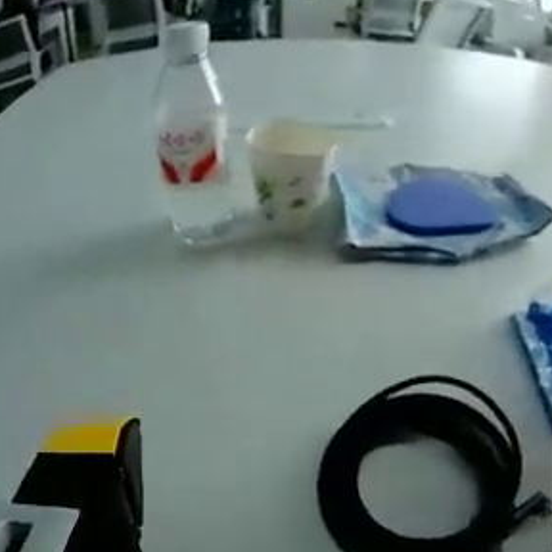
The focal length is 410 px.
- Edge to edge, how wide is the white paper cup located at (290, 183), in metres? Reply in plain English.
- That'd be about 0.060 m.
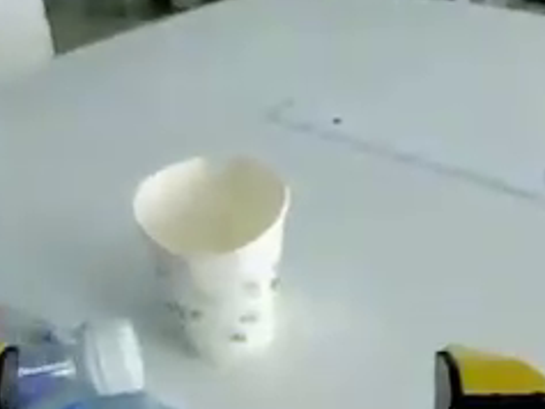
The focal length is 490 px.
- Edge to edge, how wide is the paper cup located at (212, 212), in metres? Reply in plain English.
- That'd be about 0.050 m.
